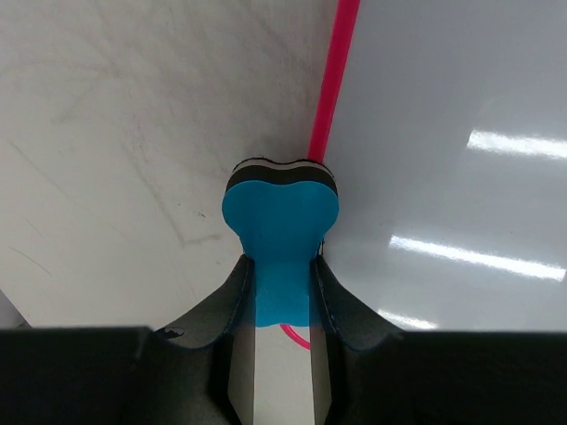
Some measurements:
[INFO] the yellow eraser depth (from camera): Not visible
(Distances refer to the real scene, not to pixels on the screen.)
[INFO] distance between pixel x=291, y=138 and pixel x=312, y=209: 0.029m
